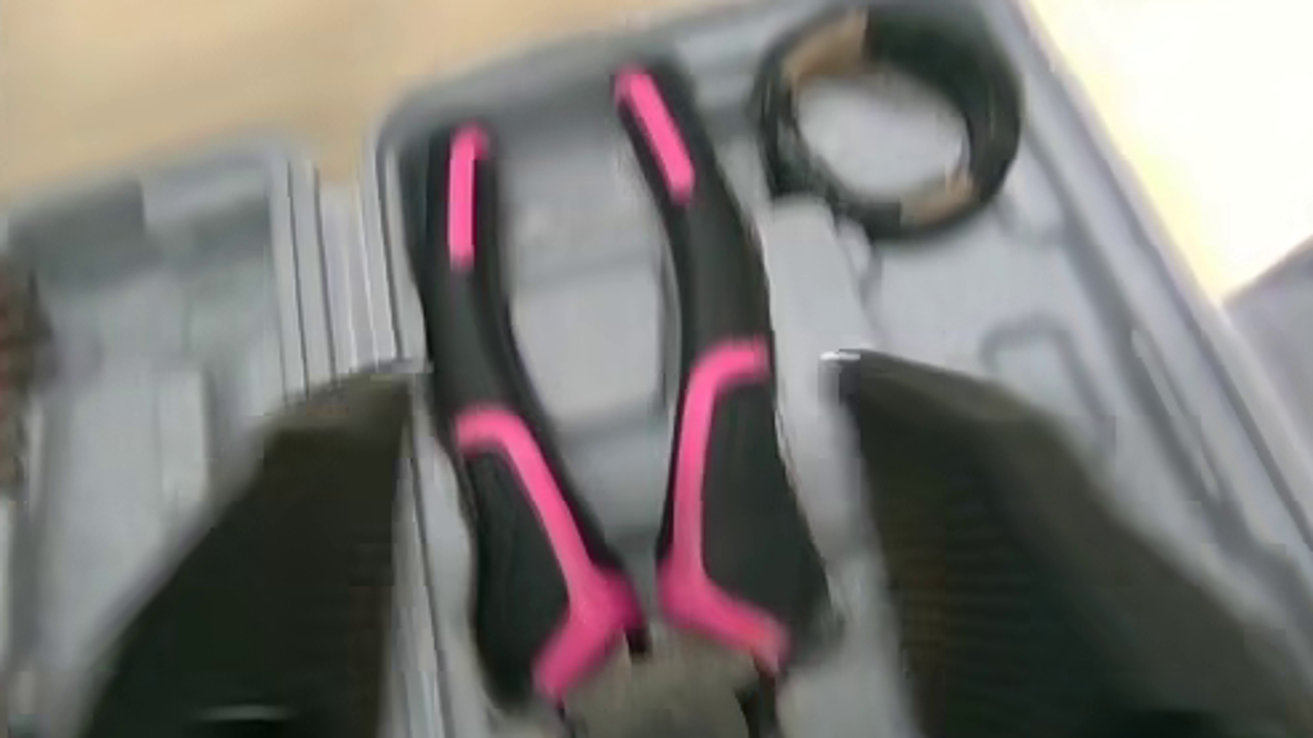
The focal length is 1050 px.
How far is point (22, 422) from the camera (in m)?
0.192
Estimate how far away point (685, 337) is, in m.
0.166
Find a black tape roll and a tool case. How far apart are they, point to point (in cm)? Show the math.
Black tape roll: at (941, 49), depth ≈ 18.9 cm
Tool case: at (214, 286), depth ≈ 20.0 cm
Difference in the image plane ≈ 14.1 cm
Depth difference = 20.0 - 18.9 = 1.1 cm
Distance = √(difference in the image plane² + depth difference²) = √(14.1² + 1.1²) = 14.1 cm
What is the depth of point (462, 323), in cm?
17.6
